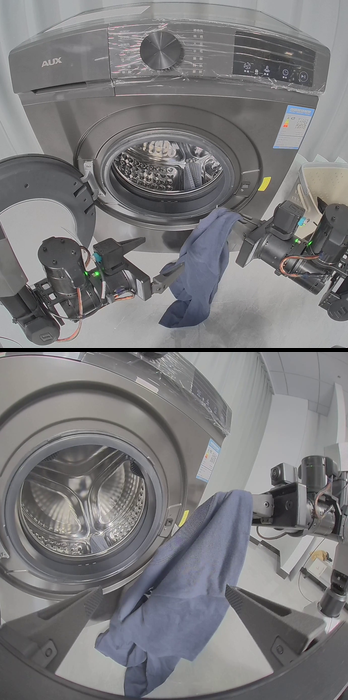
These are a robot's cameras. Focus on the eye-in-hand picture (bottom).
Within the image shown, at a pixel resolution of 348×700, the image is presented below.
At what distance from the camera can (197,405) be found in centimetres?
20.7

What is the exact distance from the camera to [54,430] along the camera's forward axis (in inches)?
4.10

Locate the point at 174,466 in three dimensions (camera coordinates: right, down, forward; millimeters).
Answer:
(2, -130, 272)

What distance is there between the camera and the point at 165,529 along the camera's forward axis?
1.192ft

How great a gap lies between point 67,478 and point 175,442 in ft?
1.24

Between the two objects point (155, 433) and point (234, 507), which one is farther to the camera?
point (155, 433)

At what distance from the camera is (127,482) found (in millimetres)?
542

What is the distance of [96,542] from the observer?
1.496ft

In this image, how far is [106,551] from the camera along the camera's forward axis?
34.9cm

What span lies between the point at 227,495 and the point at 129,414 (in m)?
0.19

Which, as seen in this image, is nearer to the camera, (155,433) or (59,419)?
(59,419)

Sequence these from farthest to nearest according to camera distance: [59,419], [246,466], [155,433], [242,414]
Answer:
1. [246,466]
2. [242,414]
3. [155,433]
4. [59,419]

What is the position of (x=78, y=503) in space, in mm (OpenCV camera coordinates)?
(-355, -86, 408)

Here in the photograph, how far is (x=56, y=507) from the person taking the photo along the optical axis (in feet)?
1.15

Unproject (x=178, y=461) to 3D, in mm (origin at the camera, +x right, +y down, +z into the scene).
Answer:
(11, -142, 270)

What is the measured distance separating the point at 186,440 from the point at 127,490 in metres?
0.39

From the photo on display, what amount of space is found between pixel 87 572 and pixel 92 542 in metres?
0.23

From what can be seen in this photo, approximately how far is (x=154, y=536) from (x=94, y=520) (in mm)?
327

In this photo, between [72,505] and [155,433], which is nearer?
[155,433]

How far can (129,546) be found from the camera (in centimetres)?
35.8

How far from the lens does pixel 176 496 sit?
1.066ft

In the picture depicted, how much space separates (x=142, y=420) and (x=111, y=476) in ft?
1.13

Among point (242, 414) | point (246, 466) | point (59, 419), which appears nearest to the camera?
point (59, 419)
